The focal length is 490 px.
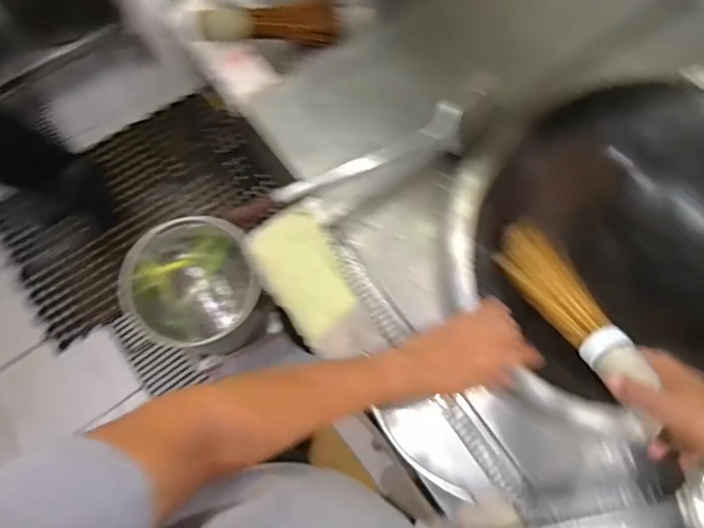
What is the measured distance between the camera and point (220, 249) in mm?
1088

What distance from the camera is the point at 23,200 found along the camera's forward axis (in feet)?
5.791

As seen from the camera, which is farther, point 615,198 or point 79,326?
point 79,326

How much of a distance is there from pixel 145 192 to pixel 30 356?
2.214ft

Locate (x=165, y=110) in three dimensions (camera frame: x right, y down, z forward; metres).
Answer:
(-0.713, -0.590, 1.879)

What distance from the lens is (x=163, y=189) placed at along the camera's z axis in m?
1.809

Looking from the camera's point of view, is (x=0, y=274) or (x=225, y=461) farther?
(x=0, y=274)

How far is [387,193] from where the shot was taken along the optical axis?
2.769ft

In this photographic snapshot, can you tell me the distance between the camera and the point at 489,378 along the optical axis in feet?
1.845

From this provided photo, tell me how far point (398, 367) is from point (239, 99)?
0.651 meters

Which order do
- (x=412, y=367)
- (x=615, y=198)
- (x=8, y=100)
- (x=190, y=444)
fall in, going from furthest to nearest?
(x=8, y=100), (x=615, y=198), (x=412, y=367), (x=190, y=444)

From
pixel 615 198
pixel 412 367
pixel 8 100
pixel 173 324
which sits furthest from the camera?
pixel 8 100

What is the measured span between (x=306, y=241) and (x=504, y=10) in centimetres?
67.6

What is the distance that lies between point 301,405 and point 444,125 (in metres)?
0.561

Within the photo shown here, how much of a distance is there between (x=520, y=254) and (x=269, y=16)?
2.142 ft

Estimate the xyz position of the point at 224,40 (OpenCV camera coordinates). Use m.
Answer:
(-0.240, -0.420, 0.924)

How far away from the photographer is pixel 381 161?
2.700 feet

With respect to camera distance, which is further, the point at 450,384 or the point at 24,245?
the point at 24,245

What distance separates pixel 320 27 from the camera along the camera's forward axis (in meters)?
0.989

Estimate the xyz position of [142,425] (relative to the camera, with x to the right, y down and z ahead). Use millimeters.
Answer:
(-156, 120, 361)

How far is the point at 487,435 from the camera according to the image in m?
0.785

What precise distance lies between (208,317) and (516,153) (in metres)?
0.664

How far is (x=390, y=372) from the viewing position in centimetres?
51.3
